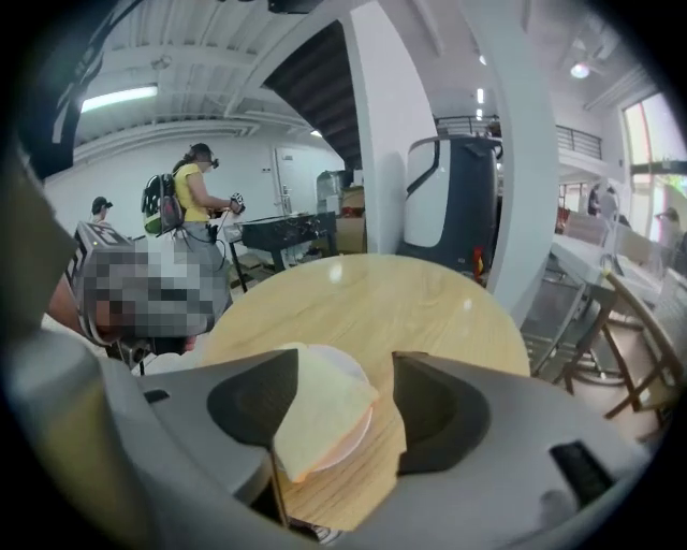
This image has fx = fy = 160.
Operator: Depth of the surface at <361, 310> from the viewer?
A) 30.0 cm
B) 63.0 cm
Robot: A
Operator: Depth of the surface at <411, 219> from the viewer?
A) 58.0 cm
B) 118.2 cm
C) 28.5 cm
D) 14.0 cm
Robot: B
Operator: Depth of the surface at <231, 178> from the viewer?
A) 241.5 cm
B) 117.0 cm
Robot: A
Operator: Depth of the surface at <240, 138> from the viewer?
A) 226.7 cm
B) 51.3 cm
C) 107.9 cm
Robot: A
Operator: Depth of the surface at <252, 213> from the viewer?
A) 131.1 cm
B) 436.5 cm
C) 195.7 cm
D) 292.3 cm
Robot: D
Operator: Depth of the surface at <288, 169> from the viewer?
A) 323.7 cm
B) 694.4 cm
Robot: A
